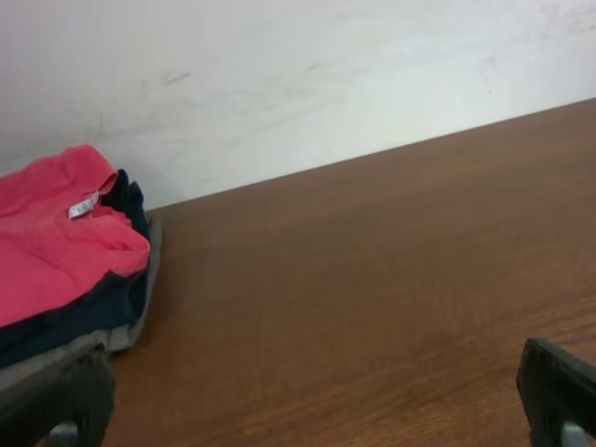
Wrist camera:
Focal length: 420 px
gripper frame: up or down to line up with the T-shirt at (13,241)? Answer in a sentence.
For pointing at the T-shirt at (13,241), the required vertical shift in the gripper's frame is down.
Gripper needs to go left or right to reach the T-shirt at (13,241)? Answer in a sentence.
To bring the tool in line with the T-shirt at (13,241), nudge it left.
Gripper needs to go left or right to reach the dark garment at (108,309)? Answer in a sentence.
To bring the tool in line with the dark garment at (108,309), nudge it left.
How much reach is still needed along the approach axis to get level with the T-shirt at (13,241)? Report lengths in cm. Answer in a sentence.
To be level with the T-shirt at (13,241), the gripper must still advance 24.8 cm.
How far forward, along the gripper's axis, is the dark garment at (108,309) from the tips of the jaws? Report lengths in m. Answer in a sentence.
Ignoring sideways offset, the dark garment at (108,309) is ahead of the fingertips along the gripper's pointing direction by 0.211 m.
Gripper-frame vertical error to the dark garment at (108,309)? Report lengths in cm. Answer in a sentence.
The gripper's vertical error to the dark garment at (108,309), expressed in its own frame, is 15.5 cm down.
